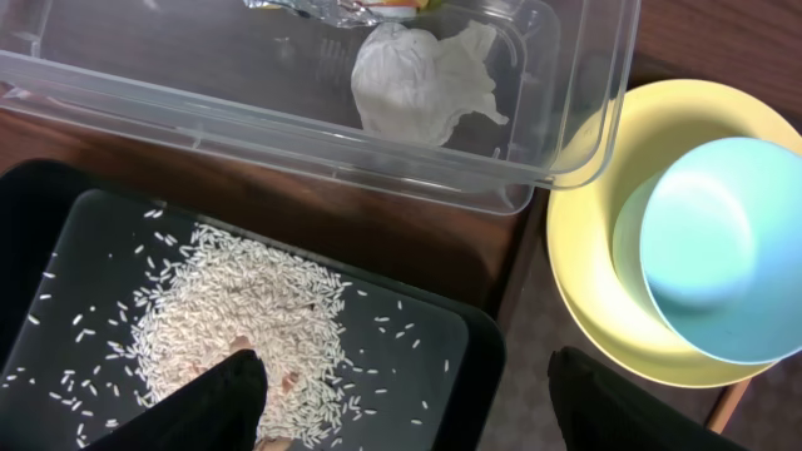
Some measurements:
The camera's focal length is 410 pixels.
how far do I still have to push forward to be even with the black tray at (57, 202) 14.0 centimeters
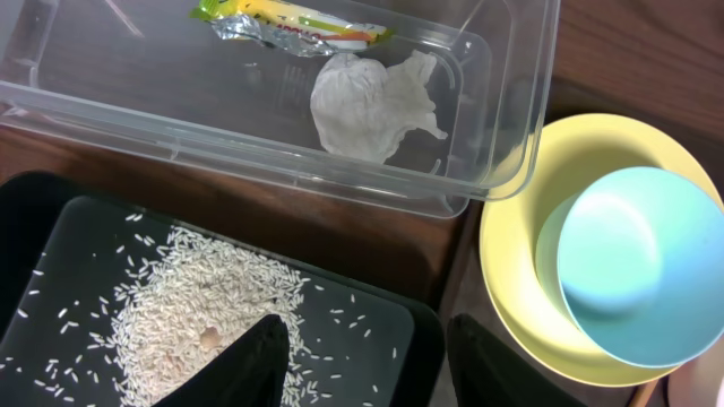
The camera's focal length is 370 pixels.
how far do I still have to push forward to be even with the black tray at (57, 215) 14.1 centimeters
